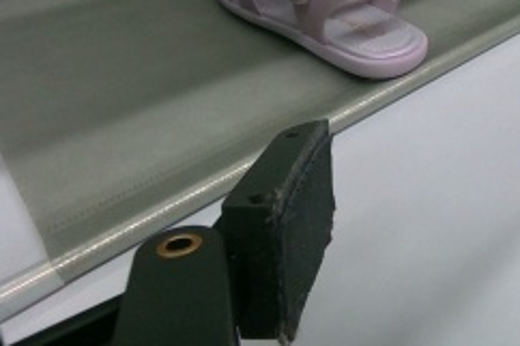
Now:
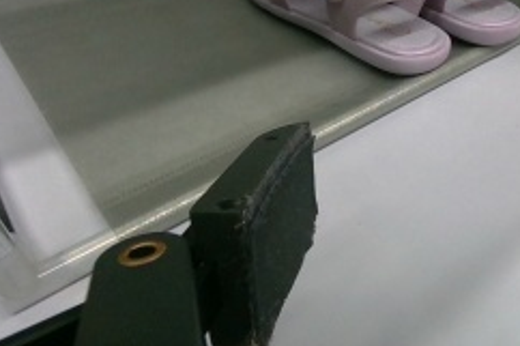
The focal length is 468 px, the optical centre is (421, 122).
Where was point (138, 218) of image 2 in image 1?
[79, 246]
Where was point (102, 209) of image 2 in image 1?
[43, 237]
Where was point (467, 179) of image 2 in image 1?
[442, 190]
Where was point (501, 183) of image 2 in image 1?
[479, 193]
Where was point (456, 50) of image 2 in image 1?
[434, 50]
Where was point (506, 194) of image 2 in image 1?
[483, 205]
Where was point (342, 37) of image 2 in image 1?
[312, 41]
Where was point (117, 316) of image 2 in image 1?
on the gripper
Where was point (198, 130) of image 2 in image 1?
[156, 145]
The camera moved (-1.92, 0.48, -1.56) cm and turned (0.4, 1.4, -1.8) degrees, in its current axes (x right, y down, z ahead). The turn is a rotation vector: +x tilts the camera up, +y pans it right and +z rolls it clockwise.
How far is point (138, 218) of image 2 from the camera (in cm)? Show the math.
Same point in image 1: (79, 246)
Lens distortion: small
With the camera's turn undone = (79, 246) rotated by (-0.4, -1.4, 1.8) degrees = (57, 241)
Shift in x = 57 − 138 = -81 px
Pixels from centre = 57 − 421 = -364 px
Depth = (focal length × move right − pixels from centre × move ahead) ÷ shift = (468 × (-1.92) − (-364) × (-1.56)) ÷ (-81) = (-898.56 − 567.84) ÷ (-81) = -1466.4 ÷ (-81) = 18.1 cm
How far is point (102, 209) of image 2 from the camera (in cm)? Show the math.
Same point in image 1: (43, 237)
Lens distortion: small
With the camera's turn undone = (43, 237) rotated by (-0.4, -1.4, 1.8) degrees = (19, 230)
Shift in x = 19 − 102 = -83 px
Pixels from centre = 19 − 421 = -402 px
Depth = (focal length × move right − pixels from centre × move ahead) ÷ shift = (468 × (-1.92) − (-402) × (-1.56)) ÷ (-83) = (-898.56 − 627.12) ÷ (-83) = -1525.68 ÷ (-83) = 18.4 cm
